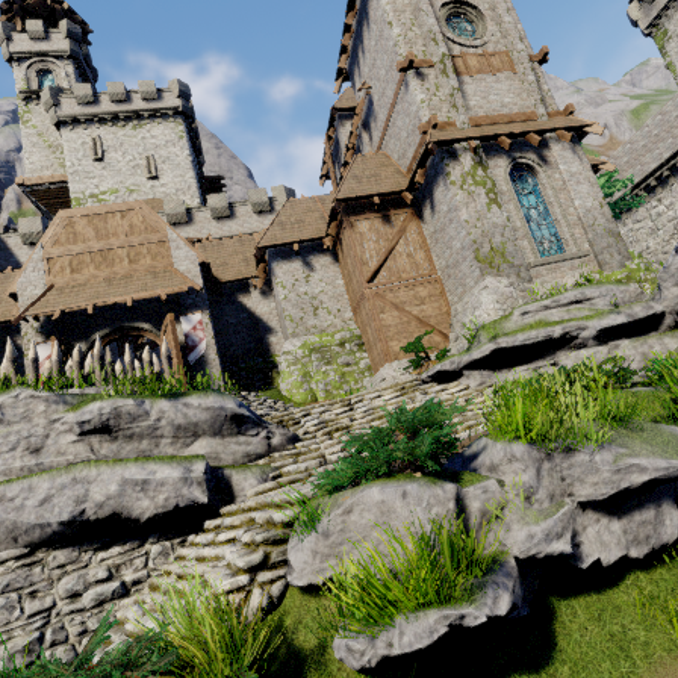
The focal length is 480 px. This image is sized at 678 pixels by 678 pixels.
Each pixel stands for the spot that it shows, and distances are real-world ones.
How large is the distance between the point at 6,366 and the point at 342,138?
19685 millimetres

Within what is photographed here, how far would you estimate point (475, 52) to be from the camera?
17.9 m

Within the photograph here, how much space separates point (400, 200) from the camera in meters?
19.2

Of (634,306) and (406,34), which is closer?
(634,306)

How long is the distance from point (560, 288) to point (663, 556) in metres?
9.68

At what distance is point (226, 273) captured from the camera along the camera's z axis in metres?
23.6

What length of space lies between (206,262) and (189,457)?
37.8 feet

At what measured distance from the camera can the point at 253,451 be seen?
12.2m

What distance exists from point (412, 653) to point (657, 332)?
1234 cm

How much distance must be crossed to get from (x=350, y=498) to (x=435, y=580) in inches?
55.4

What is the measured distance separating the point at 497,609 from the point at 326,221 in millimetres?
19289

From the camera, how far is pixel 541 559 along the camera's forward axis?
17.8 ft

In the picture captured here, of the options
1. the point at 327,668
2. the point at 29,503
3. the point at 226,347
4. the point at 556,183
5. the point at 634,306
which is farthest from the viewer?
the point at 226,347

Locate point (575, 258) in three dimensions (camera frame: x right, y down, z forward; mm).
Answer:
(8264, -2829, 15884)

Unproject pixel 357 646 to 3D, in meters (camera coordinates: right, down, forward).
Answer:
(0.20, 2.83, 4.63)

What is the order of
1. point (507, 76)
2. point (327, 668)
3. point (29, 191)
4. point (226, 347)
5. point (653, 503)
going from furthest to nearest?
point (29, 191)
point (226, 347)
point (507, 76)
point (653, 503)
point (327, 668)

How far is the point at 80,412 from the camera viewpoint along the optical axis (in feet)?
36.2

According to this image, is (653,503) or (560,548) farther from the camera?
(653,503)

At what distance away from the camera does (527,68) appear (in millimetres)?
17575

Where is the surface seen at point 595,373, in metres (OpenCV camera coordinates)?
(5.32, 0.70, 9.50)

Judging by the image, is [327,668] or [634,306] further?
[634,306]

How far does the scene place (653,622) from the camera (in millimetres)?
5506

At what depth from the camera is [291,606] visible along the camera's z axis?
614 cm
